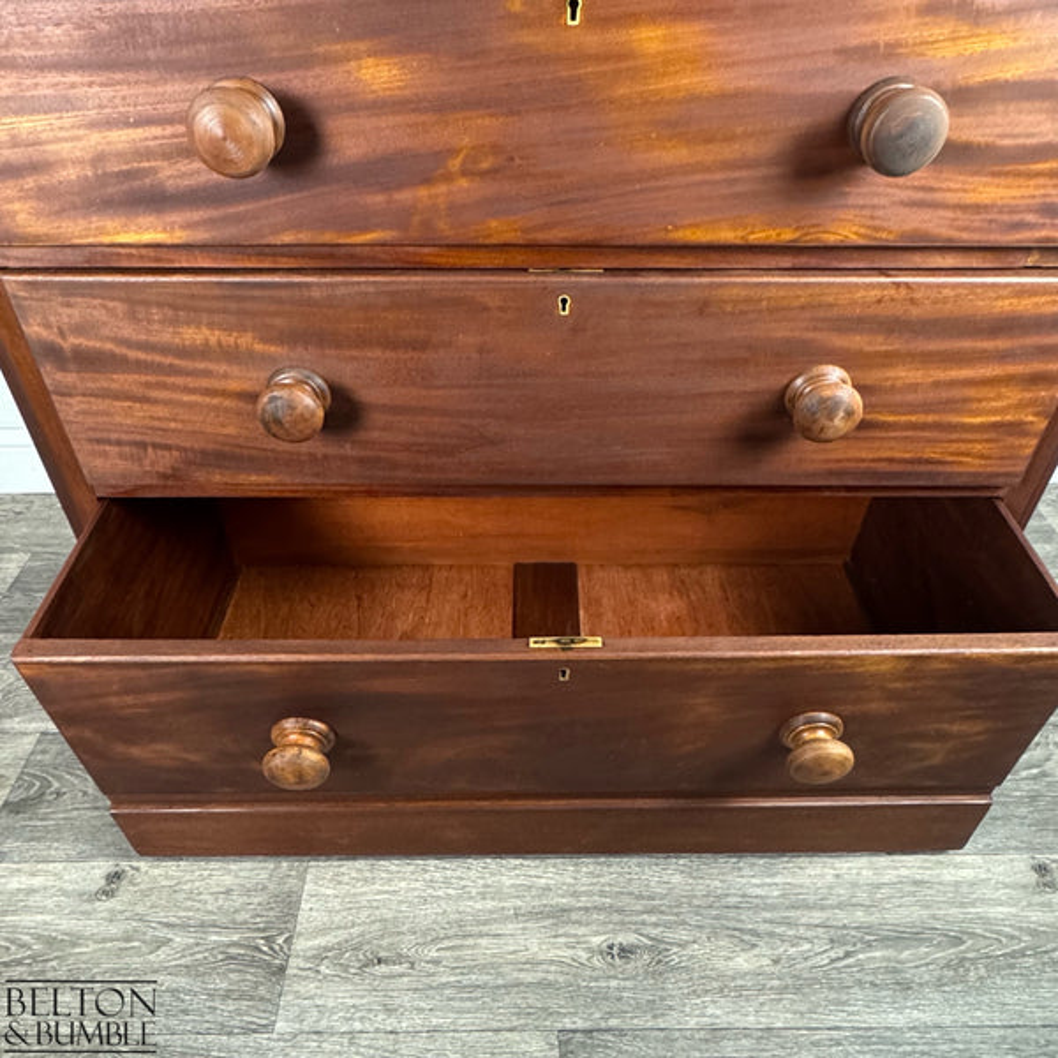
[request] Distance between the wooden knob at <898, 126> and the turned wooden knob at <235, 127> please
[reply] 36.6 cm.
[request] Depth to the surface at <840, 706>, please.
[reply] 80.6 cm.
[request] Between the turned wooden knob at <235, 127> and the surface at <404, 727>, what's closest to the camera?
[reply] The turned wooden knob at <235, 127>.
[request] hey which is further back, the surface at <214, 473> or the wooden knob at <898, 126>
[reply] The surface at <214, 473>.
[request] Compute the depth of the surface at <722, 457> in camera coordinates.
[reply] 80.4 cm.
